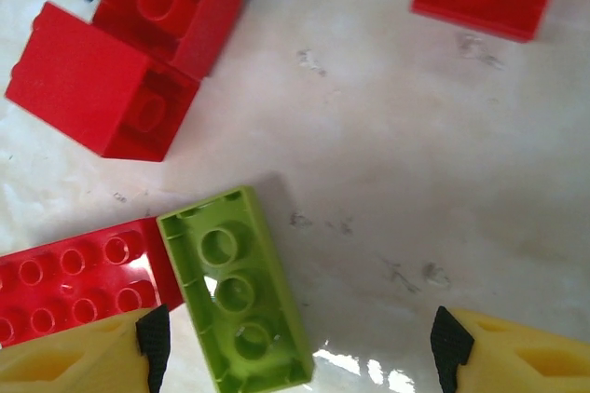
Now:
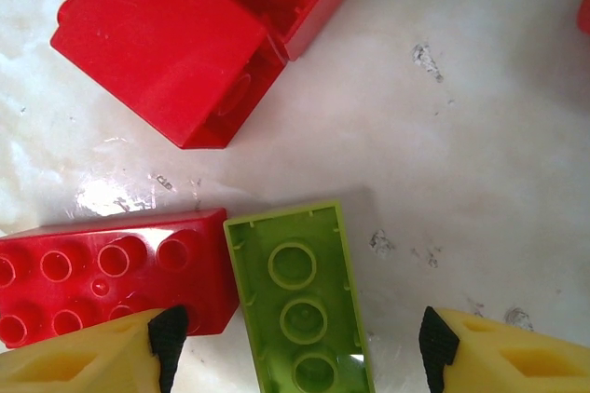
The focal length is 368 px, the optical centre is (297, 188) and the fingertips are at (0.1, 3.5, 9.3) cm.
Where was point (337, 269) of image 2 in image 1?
[255, 245]
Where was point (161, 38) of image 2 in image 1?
[78, 78]
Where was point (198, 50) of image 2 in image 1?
[103, 82]
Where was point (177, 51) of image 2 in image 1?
[90, 85]
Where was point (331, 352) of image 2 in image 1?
[266, 322]
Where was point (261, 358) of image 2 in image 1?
[203, 332]
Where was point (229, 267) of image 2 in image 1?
[166, 255]
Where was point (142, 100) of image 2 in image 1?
[70, 125]
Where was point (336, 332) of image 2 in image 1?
[266, 302]
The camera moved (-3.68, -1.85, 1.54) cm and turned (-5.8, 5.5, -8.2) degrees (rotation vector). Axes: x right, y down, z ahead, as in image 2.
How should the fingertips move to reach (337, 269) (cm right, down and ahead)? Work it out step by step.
In image 1: (255, 245)
Lens distortion: small
With the camera's turn undone = (255, 245) rotated by (5.8, -5.5, 8.2) degrees = (214, 199)
Shift in x = 214 − 337 = -123 px
Pixels from centre = 214 − 297 = -83 px
Depth = (focal length × move right − pixels from centre × move ahead) / shift = (368 × (-3.68) − (-83) × 1.54) / (-123) = (-1354.24 − (-127.82)) / (-123) = -1226.42 / (-123) = 10.0 cm
Right of the camera = (x − centre x) × depth / focal length = (337 − 297) × 10.0 / 368 = 1.1 cm
Down from the camera = (y − centre y) × depth / focal length = (269 − 188) × 10.0 / 368 = 2.2 cm
Offset = (right, down, depth) − fingertips = (1.1, 2.2, 10.0) − (0.1, 3.5, 9.3) = (1.0, -1.3, 0.7) cm
Would closing now pinch that exact spot? maybe
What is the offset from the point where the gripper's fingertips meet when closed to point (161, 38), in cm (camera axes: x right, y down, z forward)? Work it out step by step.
In image 1: (78, 78)
Lens distortion: small
With the camera's turn undone = (78, 78) rotated by (5.8, -5.5, 8.2) degrees = (40, -9)
Shift in x = 40 − 161 = -121 px
Pixels from centre = 40 − 297 = -257 px
Depth = (focal length × move right − pixels from centre × move ahead) / shift = (368 × (-3.68) − (-257) × 1.54) / (-121) = (-1354.24 − (-395.78)) / (-121) = -958.46 / (-121) = 7.9 cm
Right of the camera = (x − centre x) × depth / focal length = (161 − 297) × 7.9 / 368 = -2.9 cm
Down from the camera = (y − centre y) × depth / focal length = (38 − 188) × 7.9 / 368 = -3.2 cm
Offset = (right, down, depth) − fingertips = (-2.9, -3.2, 7.9) − (0.1, 3.5, 9.3) = (-3.0, -6.7, -1.4) cm
Would closing now pinch that exact spot? no
